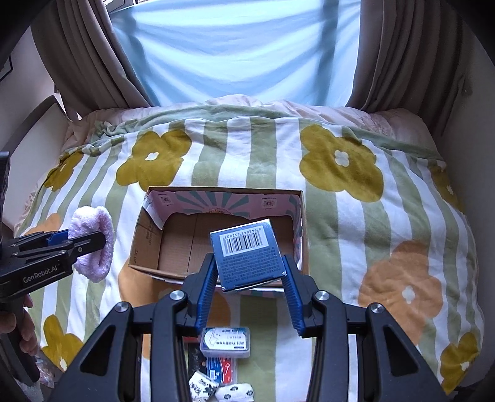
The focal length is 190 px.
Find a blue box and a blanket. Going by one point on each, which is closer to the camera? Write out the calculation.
Blue box: at (247, 257), depth: about 10.5 cm
Blanket: at (340, 232), depth: about 38.2 cm
Comparison: 10.5 < 38.2
Answer: blue box
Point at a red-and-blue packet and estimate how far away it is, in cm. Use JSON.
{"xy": [224, 369], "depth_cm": 25.4}
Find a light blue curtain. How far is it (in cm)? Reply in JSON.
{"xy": [235, 53], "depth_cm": 64.0}
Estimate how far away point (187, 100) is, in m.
0.85
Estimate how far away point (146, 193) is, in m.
0.36
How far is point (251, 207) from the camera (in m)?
0.38
